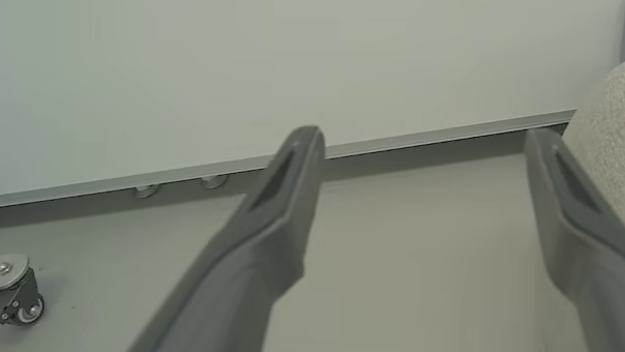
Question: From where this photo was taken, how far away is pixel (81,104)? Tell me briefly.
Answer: Pixel (81,104) has a depth from the camera of 623 mm.

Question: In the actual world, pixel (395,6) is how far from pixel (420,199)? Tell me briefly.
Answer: The segment joining pixel (395,6) and pixel (420,199) has a length of 250 mm.

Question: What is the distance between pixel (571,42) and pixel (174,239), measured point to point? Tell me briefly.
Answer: A straight line from pixel (571,42) to pixel (174,239) would be 546 mm long.

